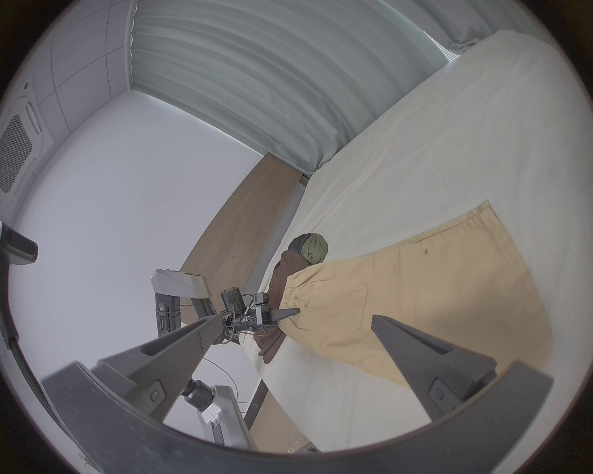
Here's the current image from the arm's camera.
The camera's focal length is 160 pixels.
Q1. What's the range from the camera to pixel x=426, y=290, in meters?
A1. 0.195m.

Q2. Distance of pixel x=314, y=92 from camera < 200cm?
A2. Yes.

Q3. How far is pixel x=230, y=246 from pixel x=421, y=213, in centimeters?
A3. 101.1cm.

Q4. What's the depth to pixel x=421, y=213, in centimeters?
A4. 28.7cm.

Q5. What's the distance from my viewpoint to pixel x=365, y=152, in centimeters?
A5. 70.6cm.

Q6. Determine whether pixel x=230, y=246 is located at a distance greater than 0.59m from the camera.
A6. Yes.

